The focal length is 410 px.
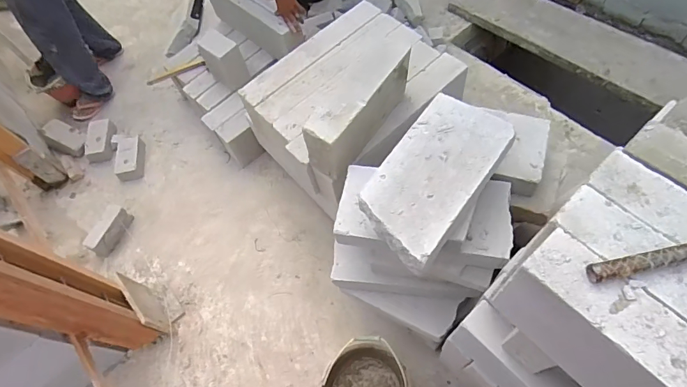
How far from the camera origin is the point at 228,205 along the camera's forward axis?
66.07 inches

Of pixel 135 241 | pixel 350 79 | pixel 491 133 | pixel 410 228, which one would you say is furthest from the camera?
pixel 135 241

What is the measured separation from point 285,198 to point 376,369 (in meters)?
0.740

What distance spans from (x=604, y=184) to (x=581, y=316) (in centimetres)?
18.1

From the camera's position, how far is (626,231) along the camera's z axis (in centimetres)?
50.2

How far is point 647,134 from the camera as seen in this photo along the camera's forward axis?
1.824 ft

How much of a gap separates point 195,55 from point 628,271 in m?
1.768

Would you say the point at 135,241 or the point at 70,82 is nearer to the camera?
the point at 135,241

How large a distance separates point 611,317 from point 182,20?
2.148 m

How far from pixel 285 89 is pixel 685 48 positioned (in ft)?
5.865

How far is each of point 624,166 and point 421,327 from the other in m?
0.720

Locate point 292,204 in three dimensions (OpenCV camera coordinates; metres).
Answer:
(-0.203, 0.045, 1.643)

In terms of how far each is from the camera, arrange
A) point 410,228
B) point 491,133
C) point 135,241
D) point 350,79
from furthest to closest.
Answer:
point 135,241 → point 350,79 → point 491,133 → point 410,228

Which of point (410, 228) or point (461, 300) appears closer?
point (410, 228)

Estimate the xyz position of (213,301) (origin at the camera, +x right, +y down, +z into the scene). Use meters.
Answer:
(-0.477, 0.395, 1.509)

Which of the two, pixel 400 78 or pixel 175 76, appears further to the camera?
pixel 175 76

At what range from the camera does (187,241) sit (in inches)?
63.63

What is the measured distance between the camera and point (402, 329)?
1343 millimetres

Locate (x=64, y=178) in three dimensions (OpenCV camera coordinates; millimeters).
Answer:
(-1204, -65, 1773)

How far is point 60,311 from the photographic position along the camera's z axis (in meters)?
1.063

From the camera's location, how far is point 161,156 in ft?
5.844

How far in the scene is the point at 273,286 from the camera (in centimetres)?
150.8

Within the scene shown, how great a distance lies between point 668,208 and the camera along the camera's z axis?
50.9 centimetres
